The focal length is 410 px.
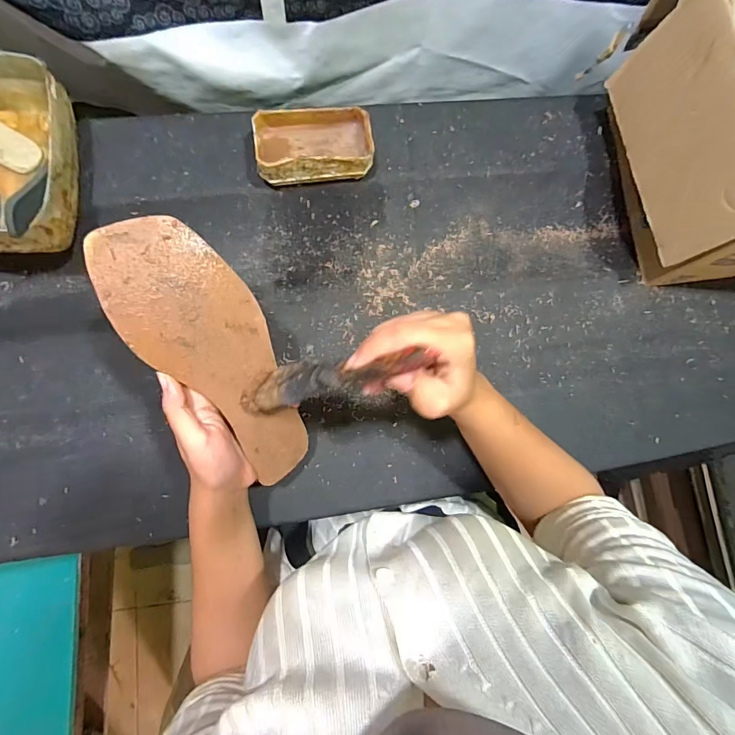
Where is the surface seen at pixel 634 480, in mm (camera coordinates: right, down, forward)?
(732, 309, 1128)

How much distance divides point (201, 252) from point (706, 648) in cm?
36.5

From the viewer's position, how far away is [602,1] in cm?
59.2

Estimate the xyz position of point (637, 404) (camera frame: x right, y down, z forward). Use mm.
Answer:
(315, 44, 480)

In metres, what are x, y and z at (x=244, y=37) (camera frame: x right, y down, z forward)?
(-0.168, -0.449, 0.559)

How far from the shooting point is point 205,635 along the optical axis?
35.6 cm

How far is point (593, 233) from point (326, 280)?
0.359 metres

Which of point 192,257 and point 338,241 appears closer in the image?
point 192,257

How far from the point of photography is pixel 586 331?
487mm

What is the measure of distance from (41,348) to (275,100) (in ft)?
1.659

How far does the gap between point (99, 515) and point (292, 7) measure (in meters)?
0.647

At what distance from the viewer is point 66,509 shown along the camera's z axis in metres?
0.412

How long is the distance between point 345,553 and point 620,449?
0.344 metres

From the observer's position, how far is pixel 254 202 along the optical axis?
0.475m

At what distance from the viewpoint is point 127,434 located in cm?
42.7

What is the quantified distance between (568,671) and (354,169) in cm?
46.4

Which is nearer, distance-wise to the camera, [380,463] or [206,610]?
[206,610]

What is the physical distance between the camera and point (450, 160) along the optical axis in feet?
1.631

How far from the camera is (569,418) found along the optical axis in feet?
1.541

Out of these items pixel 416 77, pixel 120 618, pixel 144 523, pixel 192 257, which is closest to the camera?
pixel 192 257

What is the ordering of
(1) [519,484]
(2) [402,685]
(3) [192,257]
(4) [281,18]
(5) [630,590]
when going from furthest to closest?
(4) [281,18] → (1) [519,484] → (3) [192,257] → (5) [630,590] → (2) [402,685]

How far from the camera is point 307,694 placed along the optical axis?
0.219 metres

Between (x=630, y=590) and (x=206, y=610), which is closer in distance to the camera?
(x=630, y=590)
